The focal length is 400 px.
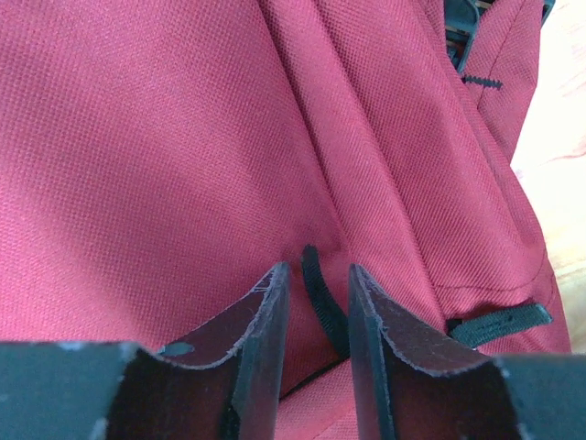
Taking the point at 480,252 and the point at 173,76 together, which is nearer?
the point at 173,76

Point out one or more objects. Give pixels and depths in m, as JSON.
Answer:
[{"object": "thin black strap", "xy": [322, 302], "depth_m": 0.146}, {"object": "red fabric", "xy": [109, 137], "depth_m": 0.116}]

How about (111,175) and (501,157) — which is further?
(501,157)

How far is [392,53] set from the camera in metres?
0.123

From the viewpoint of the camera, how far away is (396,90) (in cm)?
12.8

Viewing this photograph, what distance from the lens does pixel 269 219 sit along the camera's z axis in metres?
0.140

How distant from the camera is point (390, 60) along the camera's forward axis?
0.124 m

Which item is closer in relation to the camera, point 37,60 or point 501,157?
point 37,60

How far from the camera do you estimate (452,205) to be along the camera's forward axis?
13.7cm

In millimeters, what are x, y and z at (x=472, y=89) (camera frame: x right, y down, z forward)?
(75, -54, 159)

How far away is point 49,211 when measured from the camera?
11.4 centimetres

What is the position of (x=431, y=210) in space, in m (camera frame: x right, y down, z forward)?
(0.050, -0.003, 0.140)

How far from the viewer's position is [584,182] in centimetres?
17.3

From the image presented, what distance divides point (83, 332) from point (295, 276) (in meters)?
0.069

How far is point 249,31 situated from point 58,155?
65 mm

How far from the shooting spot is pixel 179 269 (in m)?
0.130

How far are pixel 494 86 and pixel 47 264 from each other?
0.173m

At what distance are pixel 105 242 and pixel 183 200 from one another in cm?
2.5
